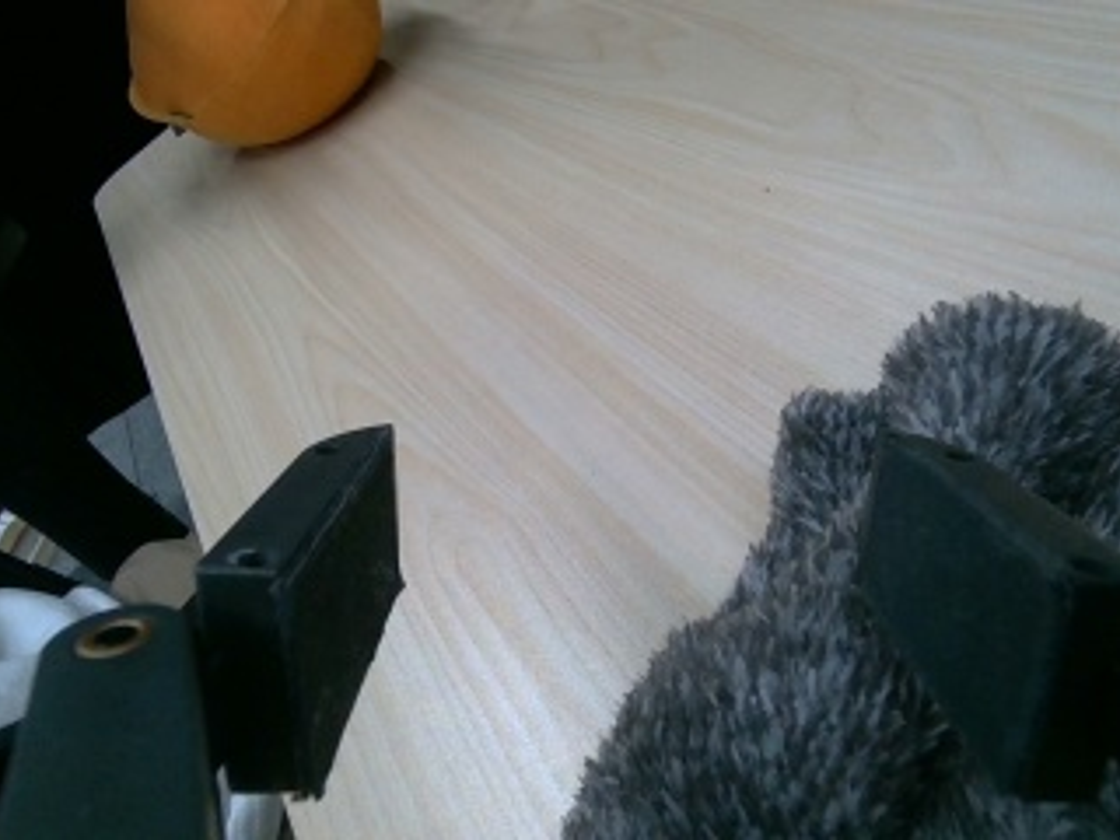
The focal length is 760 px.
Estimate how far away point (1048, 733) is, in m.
0.064
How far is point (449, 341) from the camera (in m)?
0.254
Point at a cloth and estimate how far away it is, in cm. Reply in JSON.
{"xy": [782, 740], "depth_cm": 9.8}
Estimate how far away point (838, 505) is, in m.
0.141
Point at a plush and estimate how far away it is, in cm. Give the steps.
Location: (250, 64)
Opposite edges: (134, 73), (369, 73)
Span in the image = 369 - 134 = 235 px
Actual span ≈ 11.7 cm
Distance from the camera = focal length × actual span / span in the image = 760 × 11.7 / 235 = 37.8 cm
